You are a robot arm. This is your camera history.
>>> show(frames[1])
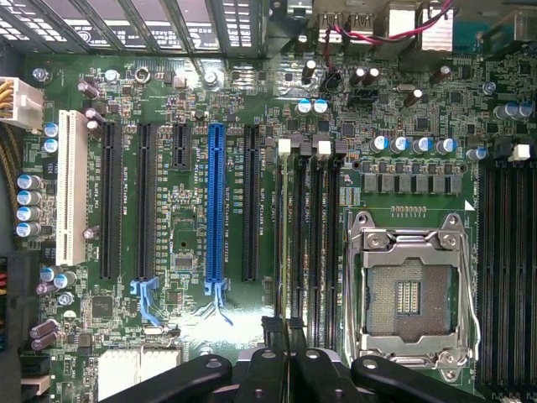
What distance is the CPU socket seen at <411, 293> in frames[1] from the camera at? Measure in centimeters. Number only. 19.9
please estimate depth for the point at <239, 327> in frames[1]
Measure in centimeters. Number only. 19.8
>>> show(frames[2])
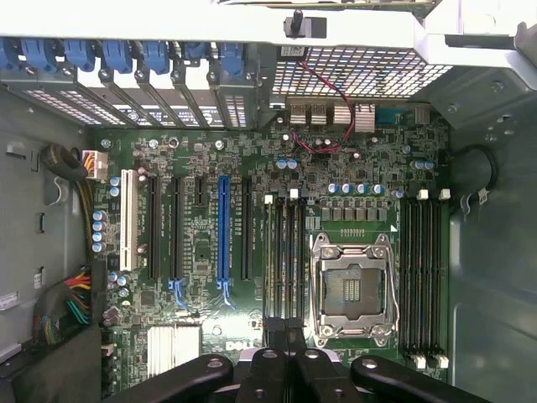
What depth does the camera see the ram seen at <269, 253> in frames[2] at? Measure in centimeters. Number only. 29.9
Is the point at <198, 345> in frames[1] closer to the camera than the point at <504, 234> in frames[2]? Yes.
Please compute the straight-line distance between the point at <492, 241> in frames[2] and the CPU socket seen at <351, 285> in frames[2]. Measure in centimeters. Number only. 11.8
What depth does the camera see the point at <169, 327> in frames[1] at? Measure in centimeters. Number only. 19.7
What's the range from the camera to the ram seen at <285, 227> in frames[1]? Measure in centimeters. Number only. 19.5
